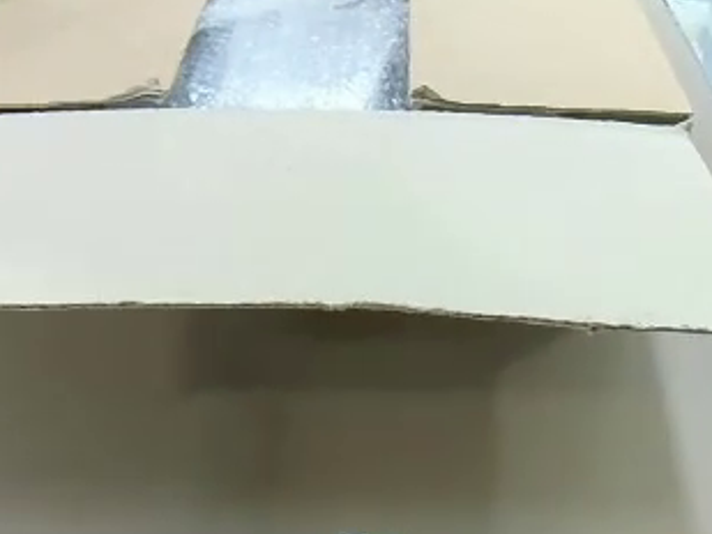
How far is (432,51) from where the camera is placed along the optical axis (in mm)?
378

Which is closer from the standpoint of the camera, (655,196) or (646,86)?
(655,196)

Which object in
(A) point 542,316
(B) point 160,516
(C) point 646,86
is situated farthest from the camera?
(C) point 646,86

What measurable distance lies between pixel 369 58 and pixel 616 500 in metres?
0.237

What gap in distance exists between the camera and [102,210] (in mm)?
278

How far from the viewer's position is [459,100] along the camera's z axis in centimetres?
34.8

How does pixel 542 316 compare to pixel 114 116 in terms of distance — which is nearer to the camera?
pixel 542 316

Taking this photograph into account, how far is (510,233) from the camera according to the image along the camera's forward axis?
0.274m

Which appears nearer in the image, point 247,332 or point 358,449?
point 358,449

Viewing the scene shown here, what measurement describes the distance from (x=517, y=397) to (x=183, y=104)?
0.666 feet

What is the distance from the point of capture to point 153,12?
0.405 m

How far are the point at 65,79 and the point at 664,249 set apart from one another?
10.31 inches

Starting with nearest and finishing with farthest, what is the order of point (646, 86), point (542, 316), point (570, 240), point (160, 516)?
point (542, 316), point (570, 240), point (160, 516), point (646, 86)

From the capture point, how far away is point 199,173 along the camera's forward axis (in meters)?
0.296

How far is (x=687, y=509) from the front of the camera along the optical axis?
0.325 metres

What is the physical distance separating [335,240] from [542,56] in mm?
170

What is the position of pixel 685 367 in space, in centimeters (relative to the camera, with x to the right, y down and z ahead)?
(15.9, 4.5, 38.0)

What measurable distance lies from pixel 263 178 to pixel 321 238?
0.133 feet

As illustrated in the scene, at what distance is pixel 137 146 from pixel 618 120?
199 mm

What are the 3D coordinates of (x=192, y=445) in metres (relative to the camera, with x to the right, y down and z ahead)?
(-0.069, 0.075, 0.343)

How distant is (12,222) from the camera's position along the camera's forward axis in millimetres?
274

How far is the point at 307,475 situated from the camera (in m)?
0.335

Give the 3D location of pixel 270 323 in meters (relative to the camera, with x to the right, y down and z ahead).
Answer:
(-0.040, 0.027, 0.394)
